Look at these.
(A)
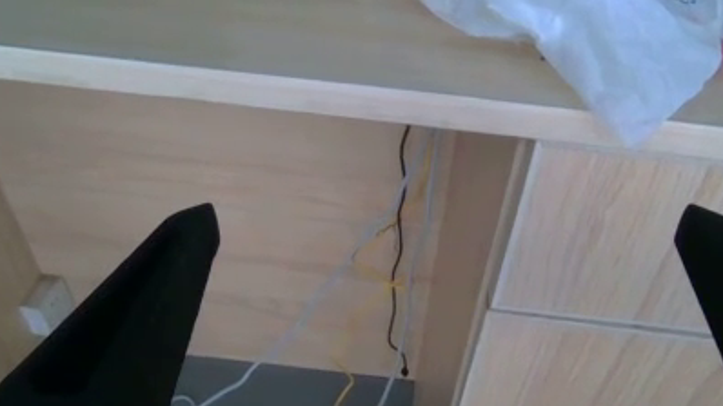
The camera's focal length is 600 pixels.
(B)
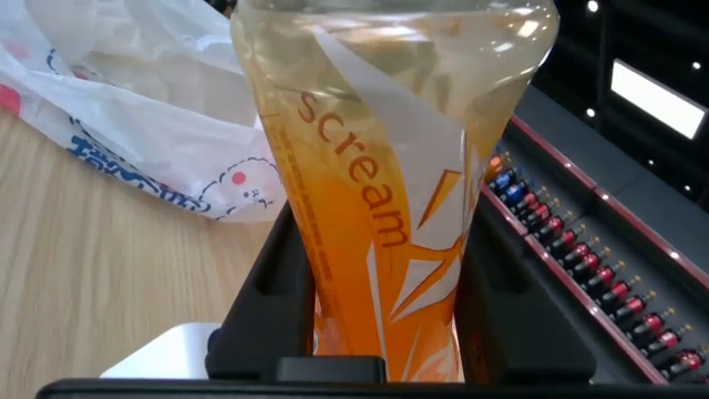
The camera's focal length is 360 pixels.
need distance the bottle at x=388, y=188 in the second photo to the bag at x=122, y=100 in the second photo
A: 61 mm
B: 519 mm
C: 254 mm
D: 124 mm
C
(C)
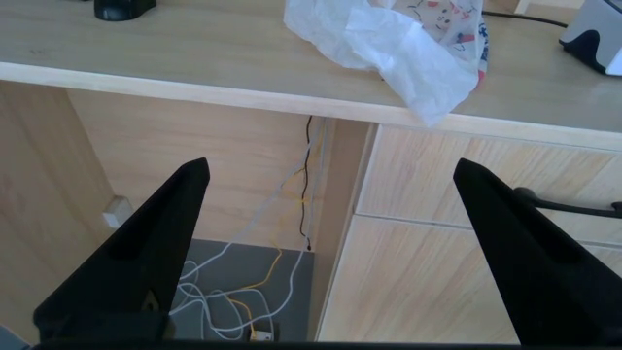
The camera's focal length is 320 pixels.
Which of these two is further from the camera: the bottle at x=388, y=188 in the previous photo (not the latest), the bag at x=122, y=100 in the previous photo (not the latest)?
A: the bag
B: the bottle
A
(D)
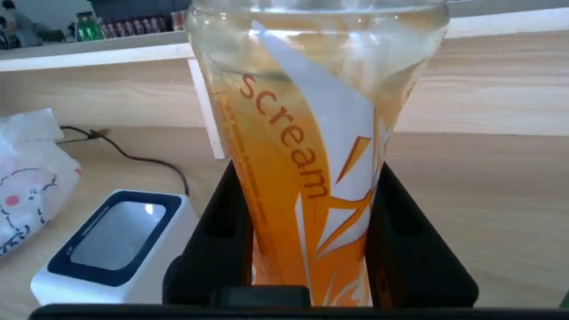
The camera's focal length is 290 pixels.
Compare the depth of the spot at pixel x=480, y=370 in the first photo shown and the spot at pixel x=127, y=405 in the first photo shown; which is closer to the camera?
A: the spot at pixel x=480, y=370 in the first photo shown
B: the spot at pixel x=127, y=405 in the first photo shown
B
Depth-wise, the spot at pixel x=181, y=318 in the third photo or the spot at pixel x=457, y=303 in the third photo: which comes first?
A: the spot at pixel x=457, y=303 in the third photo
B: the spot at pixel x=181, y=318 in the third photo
A
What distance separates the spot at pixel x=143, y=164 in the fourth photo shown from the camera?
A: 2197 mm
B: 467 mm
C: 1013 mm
B
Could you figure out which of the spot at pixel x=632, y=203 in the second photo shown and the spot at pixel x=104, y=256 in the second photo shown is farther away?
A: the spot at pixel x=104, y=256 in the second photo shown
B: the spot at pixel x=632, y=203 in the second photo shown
B
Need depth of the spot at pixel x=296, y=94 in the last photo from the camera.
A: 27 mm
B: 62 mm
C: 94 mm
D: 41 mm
B
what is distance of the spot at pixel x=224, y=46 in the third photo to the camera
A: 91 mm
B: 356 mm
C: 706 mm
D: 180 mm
B
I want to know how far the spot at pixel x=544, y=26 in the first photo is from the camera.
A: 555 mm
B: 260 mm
B
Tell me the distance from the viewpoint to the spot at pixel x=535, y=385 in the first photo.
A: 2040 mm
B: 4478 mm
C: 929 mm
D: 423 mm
D
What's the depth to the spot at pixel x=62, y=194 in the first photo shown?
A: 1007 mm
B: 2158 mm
A
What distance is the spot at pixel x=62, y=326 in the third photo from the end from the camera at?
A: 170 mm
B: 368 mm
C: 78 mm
A
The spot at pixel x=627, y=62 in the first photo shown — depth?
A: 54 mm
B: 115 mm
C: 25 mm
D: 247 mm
D
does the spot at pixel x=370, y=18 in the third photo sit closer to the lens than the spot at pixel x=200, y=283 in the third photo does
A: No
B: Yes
B
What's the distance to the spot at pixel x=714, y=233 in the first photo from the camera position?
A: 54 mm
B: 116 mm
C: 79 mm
B
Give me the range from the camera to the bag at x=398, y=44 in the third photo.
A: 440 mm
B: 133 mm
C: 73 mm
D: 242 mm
D
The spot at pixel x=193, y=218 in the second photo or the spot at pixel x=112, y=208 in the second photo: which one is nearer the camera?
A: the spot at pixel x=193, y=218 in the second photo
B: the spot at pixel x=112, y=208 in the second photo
B
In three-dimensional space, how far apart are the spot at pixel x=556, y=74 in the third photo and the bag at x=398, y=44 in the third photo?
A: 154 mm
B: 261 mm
B
